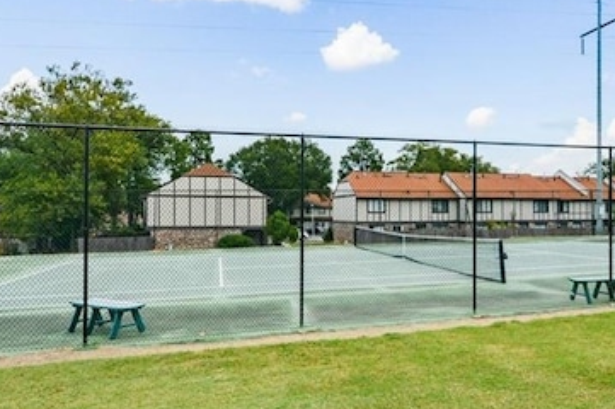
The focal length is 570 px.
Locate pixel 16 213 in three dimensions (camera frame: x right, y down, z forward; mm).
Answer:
(-7836, 274, 16495)

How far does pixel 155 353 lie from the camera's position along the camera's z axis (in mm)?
6535

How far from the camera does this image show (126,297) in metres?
12.0

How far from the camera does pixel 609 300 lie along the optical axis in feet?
30.7

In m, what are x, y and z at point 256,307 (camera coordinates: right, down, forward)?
(-0.85, 1.79, 9.98)

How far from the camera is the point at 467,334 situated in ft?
22.5

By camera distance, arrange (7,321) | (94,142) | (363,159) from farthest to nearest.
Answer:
(363,159), (94,142), (7,321)

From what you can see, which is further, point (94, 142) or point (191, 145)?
point (191, 145)

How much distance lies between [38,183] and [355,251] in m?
12.3

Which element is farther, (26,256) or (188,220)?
(188,220)

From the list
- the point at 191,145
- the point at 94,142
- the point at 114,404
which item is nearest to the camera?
the point at 114,404

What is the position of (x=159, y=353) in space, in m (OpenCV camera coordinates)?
(-1.62, 1.66, 6.53)

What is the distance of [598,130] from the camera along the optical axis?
34.6 m

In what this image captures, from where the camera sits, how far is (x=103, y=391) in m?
5.16

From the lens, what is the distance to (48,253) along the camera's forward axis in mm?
17210

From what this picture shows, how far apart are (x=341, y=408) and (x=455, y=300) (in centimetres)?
613

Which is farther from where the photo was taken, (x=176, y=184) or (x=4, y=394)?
(x=176, y=184)

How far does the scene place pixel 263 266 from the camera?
60.0 feet

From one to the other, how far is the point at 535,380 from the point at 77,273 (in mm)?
15560

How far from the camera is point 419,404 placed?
4411mm

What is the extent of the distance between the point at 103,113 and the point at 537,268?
3182cm

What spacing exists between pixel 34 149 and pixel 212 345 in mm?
24708

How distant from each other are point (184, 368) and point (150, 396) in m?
0.85
